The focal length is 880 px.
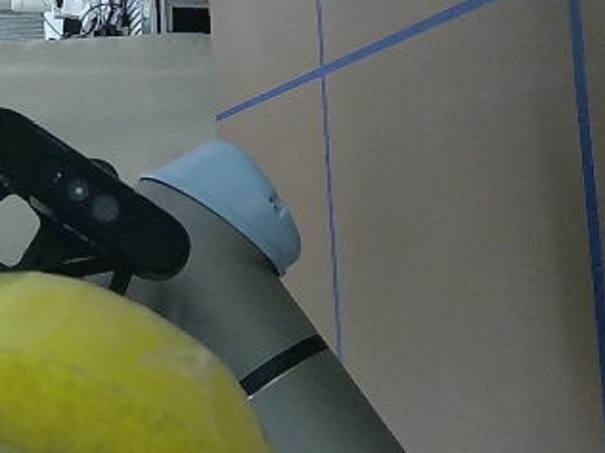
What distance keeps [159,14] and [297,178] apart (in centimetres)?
103.7

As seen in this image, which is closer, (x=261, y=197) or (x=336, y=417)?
(x=336, y=417)

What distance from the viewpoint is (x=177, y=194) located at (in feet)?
1.32

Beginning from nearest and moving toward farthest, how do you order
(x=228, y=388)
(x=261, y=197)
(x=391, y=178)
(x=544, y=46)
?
(x=228, y=388), (x=261, y=197), (x=544, y=46), (x=391, y=178)

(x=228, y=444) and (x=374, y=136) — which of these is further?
(x=374, y=136)

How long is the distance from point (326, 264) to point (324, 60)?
231 mm

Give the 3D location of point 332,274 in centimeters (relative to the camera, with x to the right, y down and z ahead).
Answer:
(3.1, 5.2, 100.3)

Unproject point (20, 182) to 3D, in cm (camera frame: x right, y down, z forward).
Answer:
(-9.4, -1.4, 28.6)

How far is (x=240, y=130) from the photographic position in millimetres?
1261

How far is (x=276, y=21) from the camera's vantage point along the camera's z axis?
1.11 m

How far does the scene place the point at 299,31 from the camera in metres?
1.04

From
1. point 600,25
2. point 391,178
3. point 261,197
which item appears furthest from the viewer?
point 391,178

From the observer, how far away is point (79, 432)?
0.368ft

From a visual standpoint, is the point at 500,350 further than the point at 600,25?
Yes

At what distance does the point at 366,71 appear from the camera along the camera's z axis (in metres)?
0.90

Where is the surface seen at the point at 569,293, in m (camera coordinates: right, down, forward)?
(0.182, 0.045, 0.648)

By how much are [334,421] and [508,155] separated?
383 mm

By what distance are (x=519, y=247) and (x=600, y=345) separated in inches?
3.93

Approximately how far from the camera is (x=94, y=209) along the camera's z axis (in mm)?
296

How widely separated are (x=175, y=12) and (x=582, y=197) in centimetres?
155.3

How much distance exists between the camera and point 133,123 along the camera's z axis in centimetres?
188.6

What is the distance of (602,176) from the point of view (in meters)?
0.61
